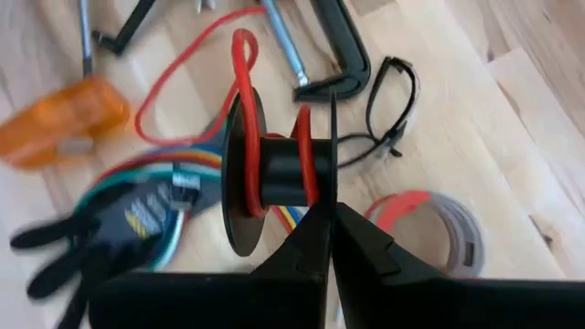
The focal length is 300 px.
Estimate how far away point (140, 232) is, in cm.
25.0
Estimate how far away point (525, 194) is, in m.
0.280
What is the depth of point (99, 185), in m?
0.261
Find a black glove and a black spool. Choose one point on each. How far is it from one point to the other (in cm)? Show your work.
Black glove: pixel (112, 229), depth ≈ 24.5 cm
Black spool: pixel (281, 174), depth ≈ 11.5 cm
Difference across the image ≈ 15.5 cm
Depth difference = 24.5 - 11.5 = 13.0 cm
Straight-line distance = √(difference across the image² + depth difference²) = √(15.5² + 13.0²) = 20.2 cm
